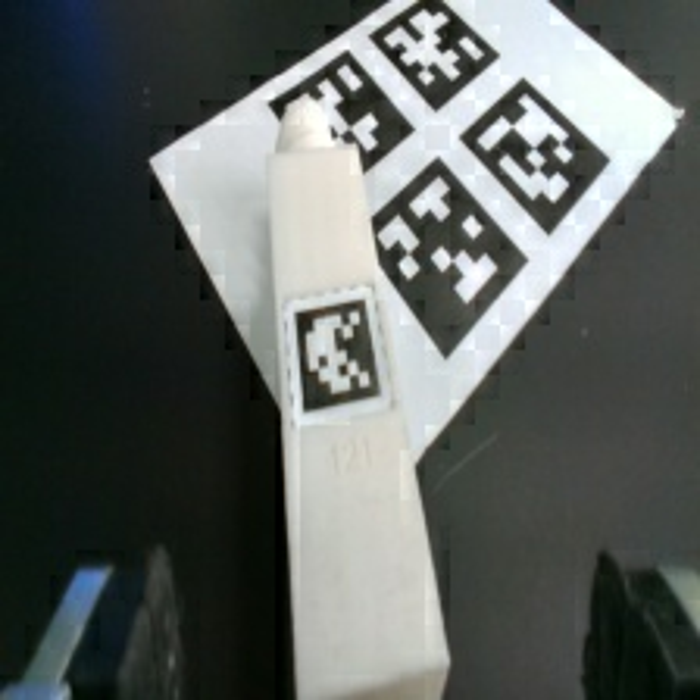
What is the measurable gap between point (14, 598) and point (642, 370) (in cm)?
19.9

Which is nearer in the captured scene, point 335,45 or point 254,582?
point 254,582

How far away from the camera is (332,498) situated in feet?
0.37

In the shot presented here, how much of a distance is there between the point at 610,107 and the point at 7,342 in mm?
259

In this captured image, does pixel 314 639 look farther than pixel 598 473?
No

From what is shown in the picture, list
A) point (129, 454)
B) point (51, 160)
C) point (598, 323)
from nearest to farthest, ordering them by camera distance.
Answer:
point (129, 454), point (598, 323), point (51, 160)

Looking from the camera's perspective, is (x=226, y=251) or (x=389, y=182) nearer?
(x=226, y=251)

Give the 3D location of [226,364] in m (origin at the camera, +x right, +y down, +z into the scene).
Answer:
(-0.043, 0.004, 0.167)

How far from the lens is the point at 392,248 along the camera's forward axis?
7.59 inches

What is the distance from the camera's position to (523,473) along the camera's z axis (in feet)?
0.51

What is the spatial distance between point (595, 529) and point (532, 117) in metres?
0.13

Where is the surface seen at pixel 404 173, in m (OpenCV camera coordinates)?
(0.021, -0.041, 0.212)

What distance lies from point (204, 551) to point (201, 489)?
0.040ft

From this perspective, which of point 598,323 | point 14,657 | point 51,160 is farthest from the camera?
point 51,160

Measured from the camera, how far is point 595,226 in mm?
203

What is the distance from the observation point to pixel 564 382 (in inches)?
6.65

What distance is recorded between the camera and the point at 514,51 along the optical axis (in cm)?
25.7

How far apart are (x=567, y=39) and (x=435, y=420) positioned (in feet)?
0.56

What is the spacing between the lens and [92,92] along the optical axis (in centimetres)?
22.7

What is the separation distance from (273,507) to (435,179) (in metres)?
0.11

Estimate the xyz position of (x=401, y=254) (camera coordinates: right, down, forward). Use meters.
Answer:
(0.018, -0.020, 0.191)

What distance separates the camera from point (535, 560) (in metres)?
0.14

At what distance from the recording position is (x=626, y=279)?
0.626 feet
